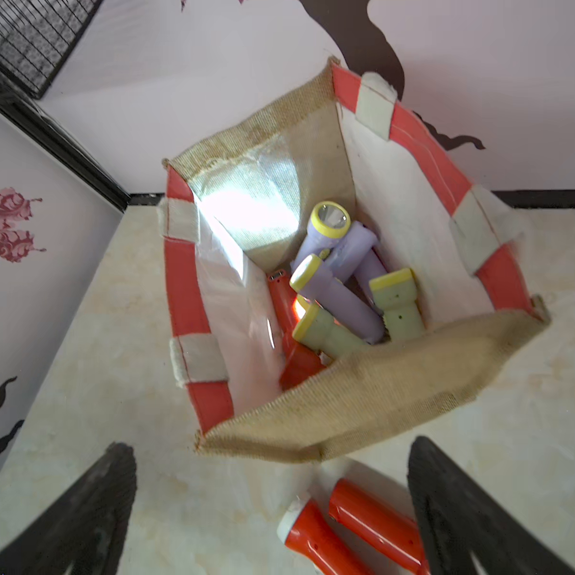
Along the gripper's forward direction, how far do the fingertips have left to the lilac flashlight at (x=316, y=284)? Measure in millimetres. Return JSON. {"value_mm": 260}
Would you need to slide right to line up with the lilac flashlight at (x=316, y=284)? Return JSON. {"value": true}
